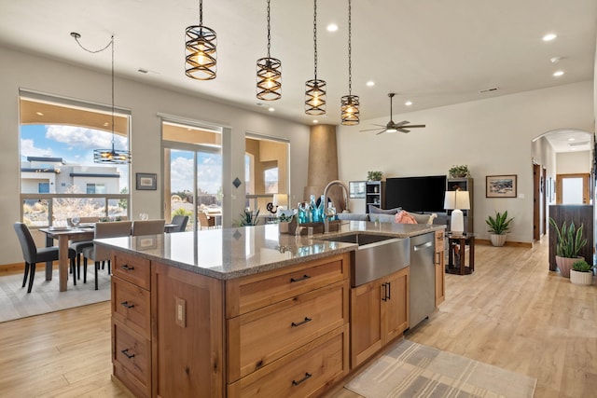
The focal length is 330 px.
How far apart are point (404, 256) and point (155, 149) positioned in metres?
5.84

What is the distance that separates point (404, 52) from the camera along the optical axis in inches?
207

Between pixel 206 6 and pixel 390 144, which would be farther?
pixel 390 144

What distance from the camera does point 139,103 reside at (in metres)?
6.52

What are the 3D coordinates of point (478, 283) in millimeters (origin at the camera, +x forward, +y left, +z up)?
(4410, -2428, -1148)

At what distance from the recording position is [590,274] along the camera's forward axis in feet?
13.7

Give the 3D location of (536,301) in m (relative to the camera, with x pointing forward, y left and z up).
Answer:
(3.66, -2.67, -1.15)

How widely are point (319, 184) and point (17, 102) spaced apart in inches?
282

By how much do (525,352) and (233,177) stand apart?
22.7 ft

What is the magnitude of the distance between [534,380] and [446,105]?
25.2 ft

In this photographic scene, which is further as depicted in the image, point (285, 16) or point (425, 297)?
point (285, 16)

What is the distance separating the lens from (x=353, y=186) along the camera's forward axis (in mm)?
10219

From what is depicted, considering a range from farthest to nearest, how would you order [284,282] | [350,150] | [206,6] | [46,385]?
[350,150], [206,6], [46,385], [284,282]

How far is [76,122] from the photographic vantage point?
5.97 m

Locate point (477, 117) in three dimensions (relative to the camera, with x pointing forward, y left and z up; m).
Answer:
(8.03, -4.40, 2.00)

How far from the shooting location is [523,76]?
252 inches

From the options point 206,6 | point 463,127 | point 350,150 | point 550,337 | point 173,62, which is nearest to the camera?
point 550,337

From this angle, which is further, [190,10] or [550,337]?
[190,10]

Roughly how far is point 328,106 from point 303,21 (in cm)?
426

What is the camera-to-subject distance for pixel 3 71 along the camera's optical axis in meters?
5.02

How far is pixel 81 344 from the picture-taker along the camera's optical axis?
262cm

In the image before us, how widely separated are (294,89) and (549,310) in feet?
18.9

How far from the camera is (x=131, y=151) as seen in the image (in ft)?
21.0
